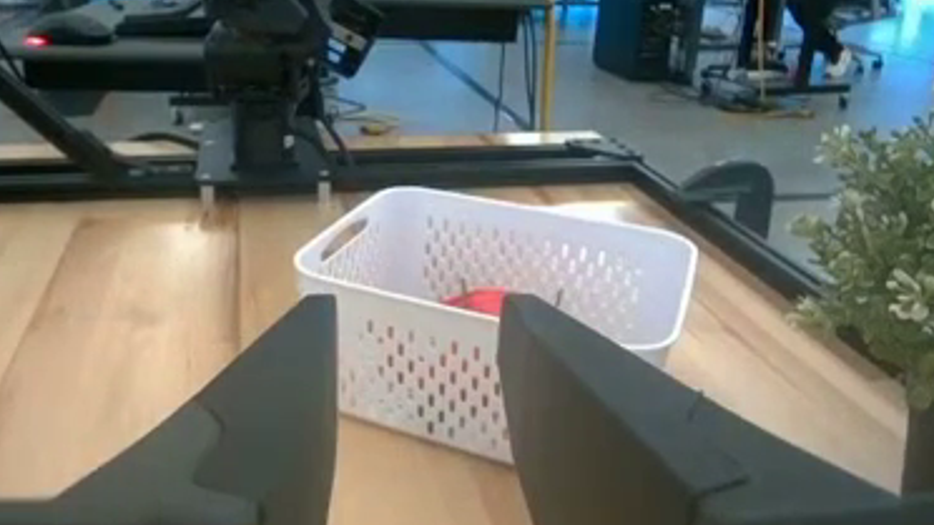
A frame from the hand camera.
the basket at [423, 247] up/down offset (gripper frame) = down: 17.4cm
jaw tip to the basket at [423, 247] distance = 43.2cm
